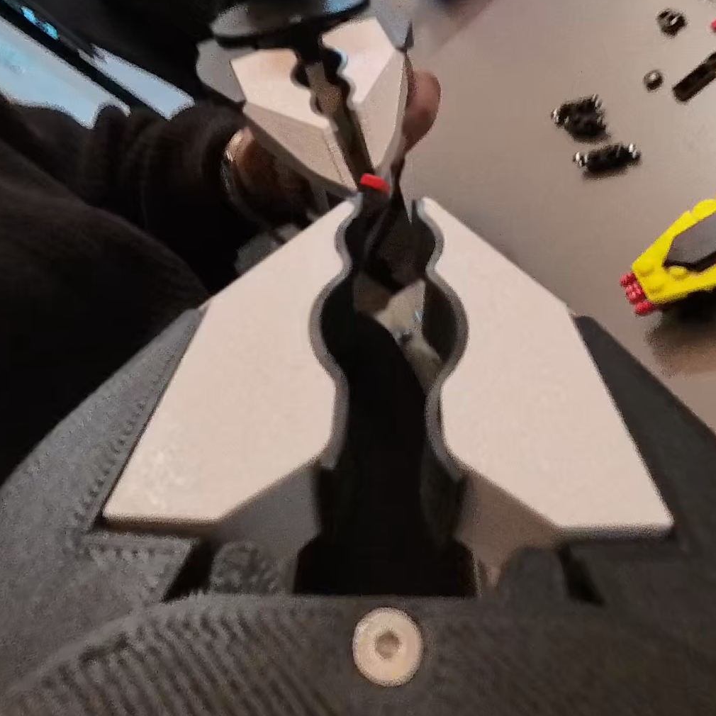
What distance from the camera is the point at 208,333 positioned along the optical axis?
9.2 cm

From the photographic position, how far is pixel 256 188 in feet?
1.033

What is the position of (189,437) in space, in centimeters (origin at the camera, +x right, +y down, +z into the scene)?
(-2.1, 0.9, 7.8)

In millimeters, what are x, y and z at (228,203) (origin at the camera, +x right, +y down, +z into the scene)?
(-80, -100, 345)

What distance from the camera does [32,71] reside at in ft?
11.182

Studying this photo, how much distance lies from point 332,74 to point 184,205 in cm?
17.9

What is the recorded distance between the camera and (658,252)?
17.6cm

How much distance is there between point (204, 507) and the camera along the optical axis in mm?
71

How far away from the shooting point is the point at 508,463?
0.073 m

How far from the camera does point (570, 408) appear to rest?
7.8 centimetres

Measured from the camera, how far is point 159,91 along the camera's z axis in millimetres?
2440

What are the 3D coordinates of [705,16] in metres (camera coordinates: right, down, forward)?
(0.157, -0.155, 0.225)

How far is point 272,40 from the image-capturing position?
0.222 m
